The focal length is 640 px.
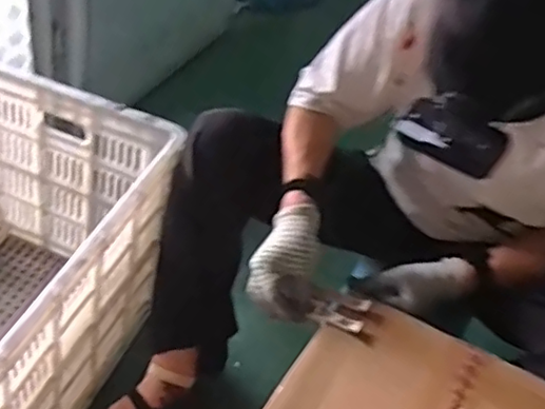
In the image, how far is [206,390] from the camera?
104.1 centimetres

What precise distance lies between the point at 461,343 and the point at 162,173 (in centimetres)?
47.5

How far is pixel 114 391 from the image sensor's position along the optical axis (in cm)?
110.4

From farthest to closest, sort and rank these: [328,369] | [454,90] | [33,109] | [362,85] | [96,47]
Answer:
[96,47], [33,109], [362,85], [328,369], [454,90]

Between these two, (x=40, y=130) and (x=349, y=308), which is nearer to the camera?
(x=349, y=308)

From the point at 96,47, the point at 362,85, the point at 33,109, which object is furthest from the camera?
the point at 96,47

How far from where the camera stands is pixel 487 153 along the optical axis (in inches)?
26.94

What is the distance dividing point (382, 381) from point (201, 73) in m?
1.592

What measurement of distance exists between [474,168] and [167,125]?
0.533 metres

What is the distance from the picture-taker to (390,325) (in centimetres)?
88.4

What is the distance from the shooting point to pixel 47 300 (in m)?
0.729

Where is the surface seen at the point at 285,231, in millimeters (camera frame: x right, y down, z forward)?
(14, 39, 921)

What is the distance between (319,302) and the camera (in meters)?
0.883

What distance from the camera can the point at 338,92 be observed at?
3.241ft

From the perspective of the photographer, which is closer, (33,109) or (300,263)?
(300,263)

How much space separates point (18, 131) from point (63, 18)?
34.1cm

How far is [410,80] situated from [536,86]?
12.19 inches

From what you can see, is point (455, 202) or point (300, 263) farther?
point (455, 202)

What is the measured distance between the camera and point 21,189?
4.055 ft

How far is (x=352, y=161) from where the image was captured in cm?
115.0

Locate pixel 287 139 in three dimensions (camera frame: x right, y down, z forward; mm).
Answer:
(17, -95, 991)

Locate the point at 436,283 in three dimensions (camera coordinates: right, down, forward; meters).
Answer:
(0.218, 0.111, 0.944)

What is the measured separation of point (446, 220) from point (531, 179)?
0.492ft
